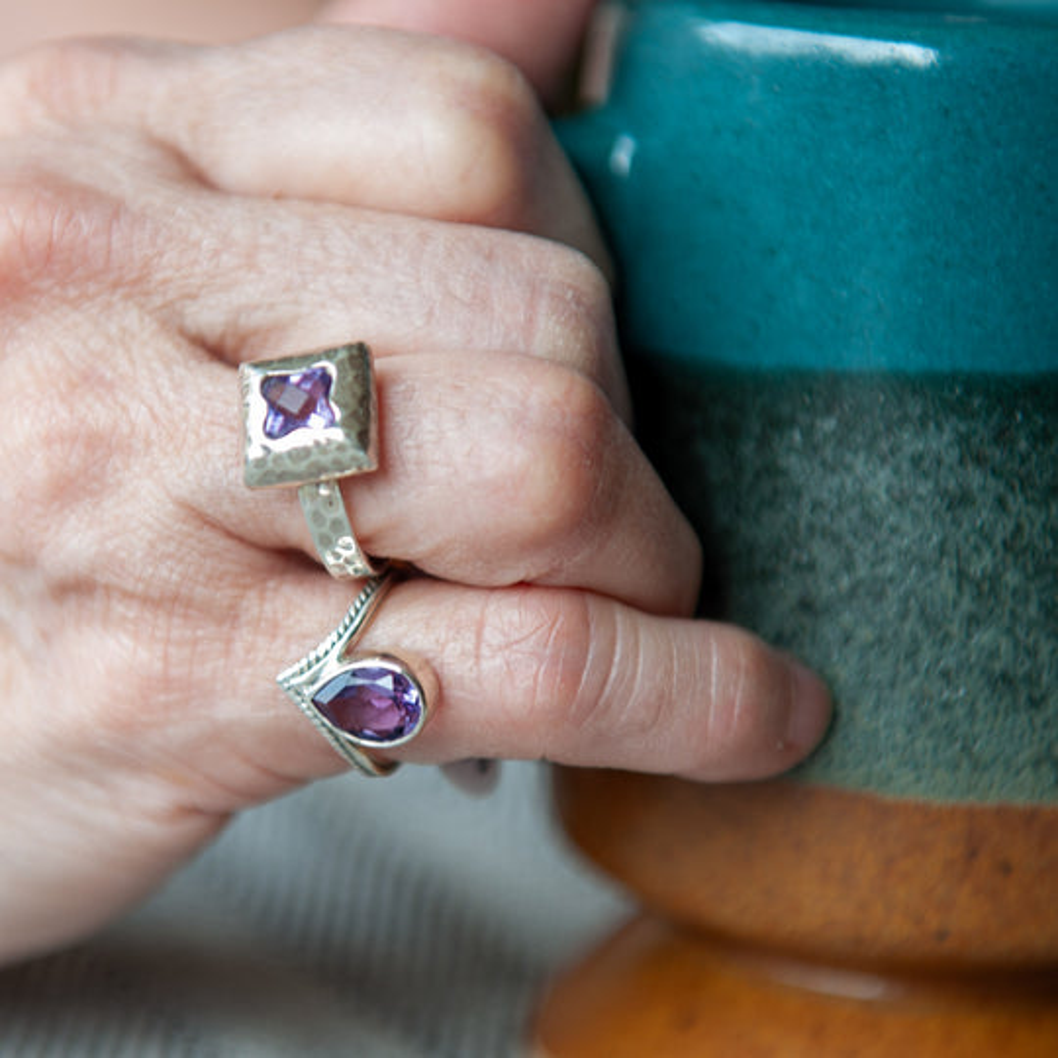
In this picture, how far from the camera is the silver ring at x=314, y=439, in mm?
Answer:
about 197 millimeters
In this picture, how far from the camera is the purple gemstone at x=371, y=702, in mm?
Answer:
about 205 millimeters
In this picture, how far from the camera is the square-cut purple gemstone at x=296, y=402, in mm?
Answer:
about 197 millimeters
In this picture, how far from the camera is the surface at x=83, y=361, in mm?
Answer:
about 211 millimeters
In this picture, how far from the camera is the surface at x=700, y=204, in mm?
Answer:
about 213 millimeters
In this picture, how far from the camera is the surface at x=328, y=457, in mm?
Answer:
about 197 millimeters
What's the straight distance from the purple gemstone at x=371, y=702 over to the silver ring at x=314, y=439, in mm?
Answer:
about 27 millimeters
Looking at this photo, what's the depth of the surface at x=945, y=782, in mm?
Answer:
about 216 millimeters
